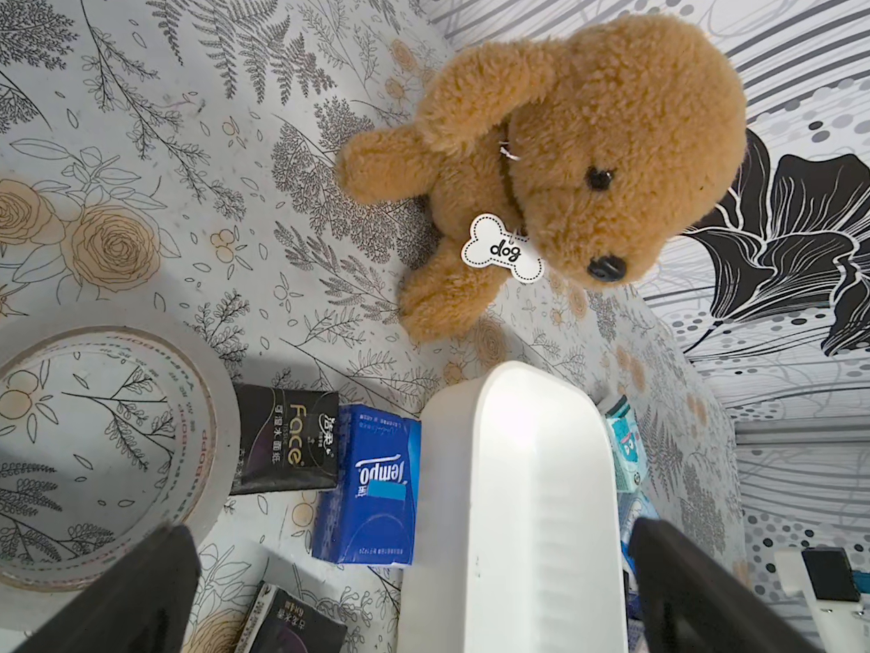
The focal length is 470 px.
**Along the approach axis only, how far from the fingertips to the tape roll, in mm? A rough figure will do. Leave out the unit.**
83

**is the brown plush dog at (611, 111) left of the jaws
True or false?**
False

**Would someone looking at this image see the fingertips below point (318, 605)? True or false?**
False

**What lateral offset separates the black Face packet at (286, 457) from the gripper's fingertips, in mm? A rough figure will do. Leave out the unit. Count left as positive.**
57

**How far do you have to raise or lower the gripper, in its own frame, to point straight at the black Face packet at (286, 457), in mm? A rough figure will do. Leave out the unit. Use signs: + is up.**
-89

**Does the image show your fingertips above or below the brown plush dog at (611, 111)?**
Below

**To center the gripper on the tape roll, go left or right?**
left

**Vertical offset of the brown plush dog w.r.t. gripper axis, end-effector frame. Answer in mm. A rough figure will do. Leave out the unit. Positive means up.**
53

